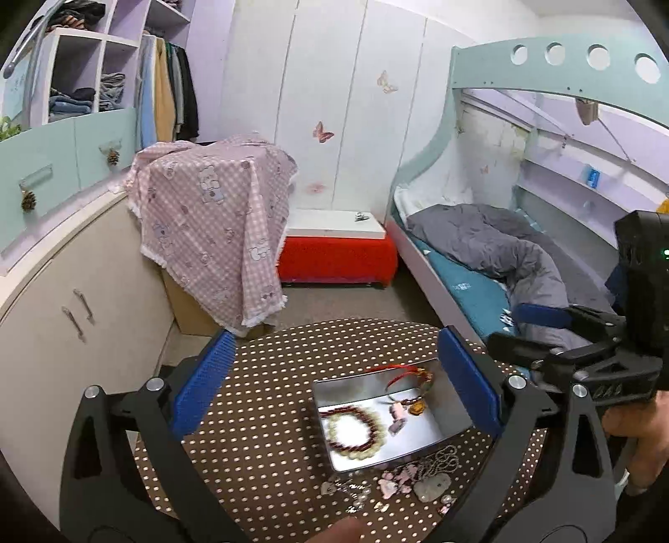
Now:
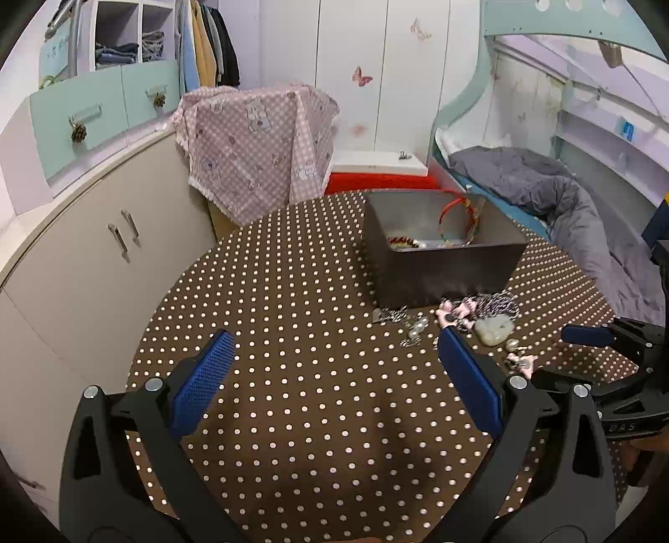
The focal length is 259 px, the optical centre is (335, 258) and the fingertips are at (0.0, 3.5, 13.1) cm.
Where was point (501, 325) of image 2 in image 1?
[439, 483]
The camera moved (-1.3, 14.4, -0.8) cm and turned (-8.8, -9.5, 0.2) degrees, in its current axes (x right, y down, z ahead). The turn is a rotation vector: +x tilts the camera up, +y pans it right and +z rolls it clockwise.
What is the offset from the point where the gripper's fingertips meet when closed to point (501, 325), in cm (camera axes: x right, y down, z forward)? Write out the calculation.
In image 1: (439, 483)
Lens distortion: too large to triangulate
Depth by eye ~ 19.2 cm
Right of the camera ~ 15.0 cm
Down from the camera ~ 6.0 cm
From the fingertips = (right, down, depth) - fingertips = (15.0, 6.0, 19.2) - (0.0, 3.5, 13.1) = (15.0, 2.5, 6.1) cm
Would closing now pinch that exact spot? no
